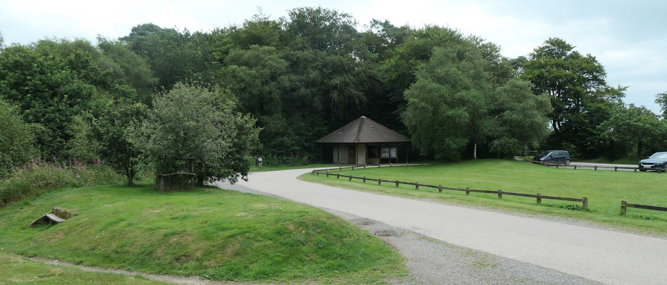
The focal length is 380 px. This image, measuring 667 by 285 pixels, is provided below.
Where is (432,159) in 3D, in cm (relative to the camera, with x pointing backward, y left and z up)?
(-4716, -1238, -217)

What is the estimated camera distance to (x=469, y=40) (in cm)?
4528

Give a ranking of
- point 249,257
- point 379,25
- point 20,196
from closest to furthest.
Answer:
point 249,257 → point 20,196 → point 379,25

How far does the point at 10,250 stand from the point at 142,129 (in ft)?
21.3

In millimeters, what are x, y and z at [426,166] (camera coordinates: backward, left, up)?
(-38562, -9498, -2492)

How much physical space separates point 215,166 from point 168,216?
7484 millimetres

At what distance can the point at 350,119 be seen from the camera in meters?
51.2

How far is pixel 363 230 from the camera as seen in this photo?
383 inches

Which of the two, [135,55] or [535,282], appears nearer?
[535,282]

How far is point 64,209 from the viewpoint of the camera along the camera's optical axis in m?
12.2

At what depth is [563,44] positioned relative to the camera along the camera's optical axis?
49281 millimetres

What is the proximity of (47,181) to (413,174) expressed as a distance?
2397 centimetres

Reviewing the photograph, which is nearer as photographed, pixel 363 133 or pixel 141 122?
pixel 141 122

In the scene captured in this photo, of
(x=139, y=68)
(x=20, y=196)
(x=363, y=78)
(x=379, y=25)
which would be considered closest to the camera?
(x=20, y=196)

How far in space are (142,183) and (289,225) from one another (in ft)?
43.9

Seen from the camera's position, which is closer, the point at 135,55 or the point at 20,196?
the point at 20,196

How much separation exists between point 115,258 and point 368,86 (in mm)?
42269

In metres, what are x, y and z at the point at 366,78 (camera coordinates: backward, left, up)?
(-47.47, -4.21, 8.13)

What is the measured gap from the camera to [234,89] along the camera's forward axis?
126ft

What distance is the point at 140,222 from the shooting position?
9961mm

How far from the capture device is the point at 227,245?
8086 mm

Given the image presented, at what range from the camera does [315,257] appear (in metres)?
7.77

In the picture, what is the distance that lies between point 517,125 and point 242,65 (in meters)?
30.2
